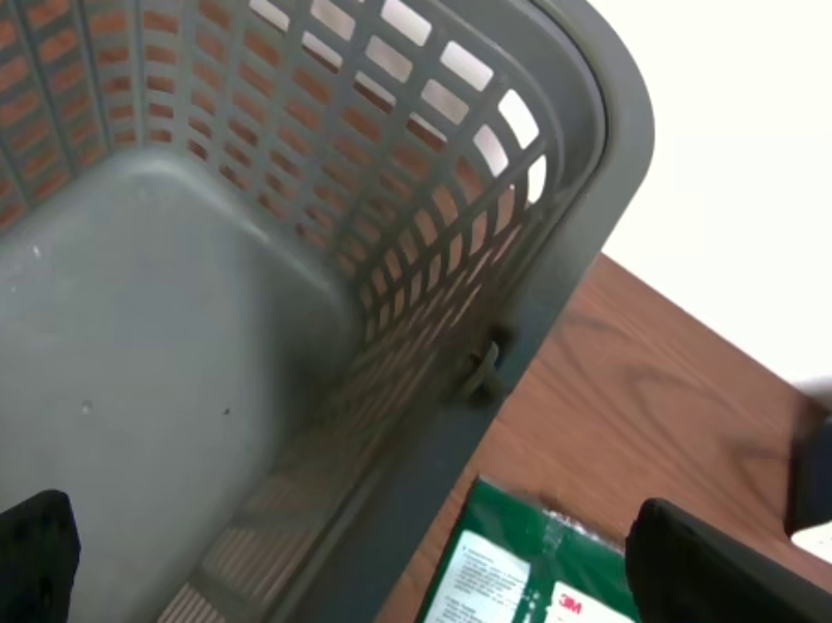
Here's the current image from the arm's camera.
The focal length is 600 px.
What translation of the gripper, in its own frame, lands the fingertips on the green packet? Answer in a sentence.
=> Head 117 mm right, 270 mm down and 207 mm forward.
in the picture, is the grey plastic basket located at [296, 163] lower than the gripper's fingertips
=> No.
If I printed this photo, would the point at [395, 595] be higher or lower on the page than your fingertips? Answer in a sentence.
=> The point at [395, 595] is lower in the photo.
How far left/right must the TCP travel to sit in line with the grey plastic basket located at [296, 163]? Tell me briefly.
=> Just about 39 mm left.
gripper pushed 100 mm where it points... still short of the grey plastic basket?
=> yes
